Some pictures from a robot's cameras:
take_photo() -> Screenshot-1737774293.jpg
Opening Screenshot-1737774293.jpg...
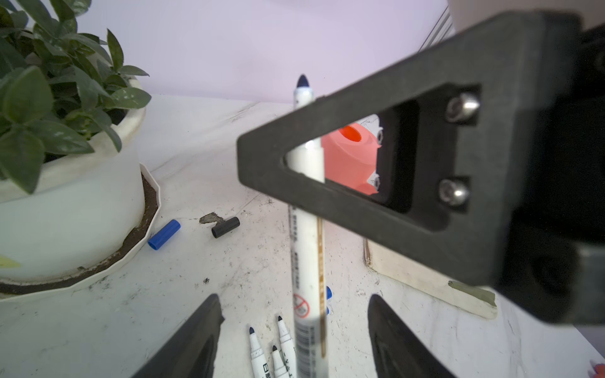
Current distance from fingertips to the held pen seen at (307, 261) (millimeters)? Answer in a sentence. The straight-line distance between the gripper tips and the held pen seen at (307, 261) is 34 mm.
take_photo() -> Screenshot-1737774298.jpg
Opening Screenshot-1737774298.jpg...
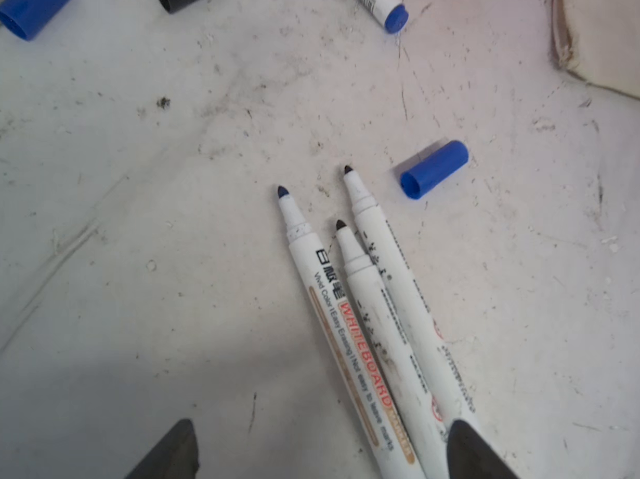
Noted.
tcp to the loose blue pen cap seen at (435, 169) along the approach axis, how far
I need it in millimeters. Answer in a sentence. The remaining forward travel before the fingers are even with the loose blue pen cap seen at (435, 169) is 98 mm.
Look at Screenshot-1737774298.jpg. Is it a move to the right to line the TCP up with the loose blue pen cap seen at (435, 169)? yes
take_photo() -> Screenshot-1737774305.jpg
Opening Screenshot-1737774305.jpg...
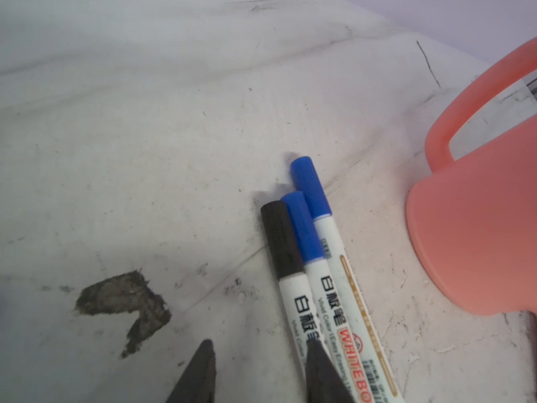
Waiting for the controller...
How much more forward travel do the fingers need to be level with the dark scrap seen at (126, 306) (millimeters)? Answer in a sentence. Moving straight along its axis, the tool tip reaches the level of the dark scrap seen at (126, 306) after 15 mm.
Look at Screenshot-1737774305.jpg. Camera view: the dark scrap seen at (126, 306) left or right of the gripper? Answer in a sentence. Aligning the TCP with the dark scrap seen at (126, 306) requires a shift to the left.
